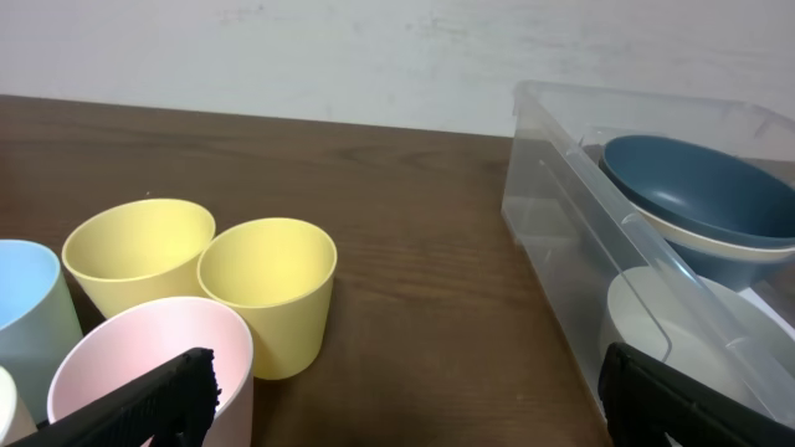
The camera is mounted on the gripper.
### How far does the hand need to go straight ahead to be even with the yellow cup near x=268, y=261 in inches? A rough figure will do.
Roughly 6 inches ahead of the tips.

### How far does the hand need to go straight ahead to be even with the dark blue bowl near x=693, y=185 in inches? A rough figure will do.
Roughly 12 inches ahead of the tips.

### How far left or right should I steer the arm to line up with the dark blue bowl near x=693, y=185 in inches? A rough figure will do.
I'd say 12 inches to the right.

### The gripper needs to line up with the yellow cup near x=268, y=261; what side-to-side move does that take in inches? A rough figure will do.
4 inches to the left.

